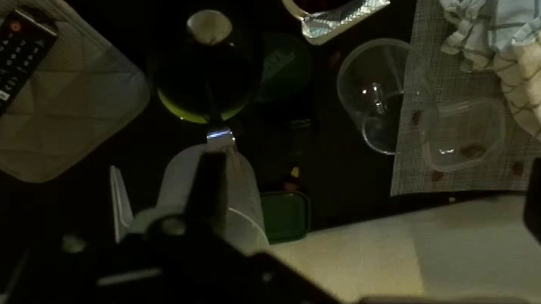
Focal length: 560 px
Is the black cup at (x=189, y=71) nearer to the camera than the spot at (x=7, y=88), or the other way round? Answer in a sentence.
Looking at the spot at (x=7, y=88) and the black cup at (x=189, y=71), what sits nearer the lens is the black cup at (x=189, y=71).

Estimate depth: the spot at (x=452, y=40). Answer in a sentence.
The camera is separated from the spot at (x=452, y=40) by 21.2 inches.

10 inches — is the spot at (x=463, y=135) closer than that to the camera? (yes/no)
no

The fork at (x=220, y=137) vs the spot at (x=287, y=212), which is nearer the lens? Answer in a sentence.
Of the spot at (x=287, y=212) and the fork at (x=220, y=137), the one nearer the lens is the fork at (x=220, y=137).

